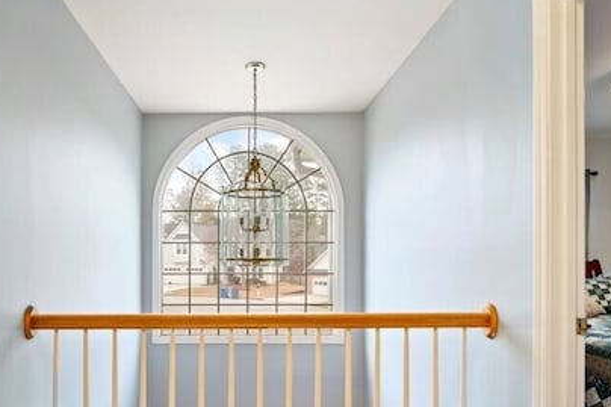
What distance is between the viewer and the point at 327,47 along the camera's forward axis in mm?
2748

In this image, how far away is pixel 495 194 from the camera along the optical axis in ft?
6.06

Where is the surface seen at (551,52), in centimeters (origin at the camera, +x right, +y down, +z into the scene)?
(74, -46, 157)

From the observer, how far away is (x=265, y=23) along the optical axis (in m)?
2.40

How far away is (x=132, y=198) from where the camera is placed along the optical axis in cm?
357

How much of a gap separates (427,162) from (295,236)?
186cm

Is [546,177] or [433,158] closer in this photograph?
[546,177]

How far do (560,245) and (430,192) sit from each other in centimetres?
107

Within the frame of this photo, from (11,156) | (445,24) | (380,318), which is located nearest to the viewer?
(11,156)

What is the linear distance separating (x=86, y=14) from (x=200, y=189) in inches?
83.0

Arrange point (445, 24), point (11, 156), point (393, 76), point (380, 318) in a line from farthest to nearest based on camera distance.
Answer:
1. point (393, 76)
2. point (445, 24)
3. point (380, 318)
4. point (11, 156)

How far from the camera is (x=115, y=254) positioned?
300 centimetres

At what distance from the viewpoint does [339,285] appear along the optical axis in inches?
164

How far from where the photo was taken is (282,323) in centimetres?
174

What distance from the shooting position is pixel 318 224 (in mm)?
4277

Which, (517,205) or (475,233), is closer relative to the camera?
(517,205)

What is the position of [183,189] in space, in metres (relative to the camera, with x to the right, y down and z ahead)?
(-1.12, -0.12, 4.11)

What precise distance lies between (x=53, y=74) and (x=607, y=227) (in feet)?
18.0

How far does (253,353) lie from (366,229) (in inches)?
58.0

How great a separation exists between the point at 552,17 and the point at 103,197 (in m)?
2.37

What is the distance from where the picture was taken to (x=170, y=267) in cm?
406

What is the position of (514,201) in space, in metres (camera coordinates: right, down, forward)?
(0.71, 0.00, 1.70)
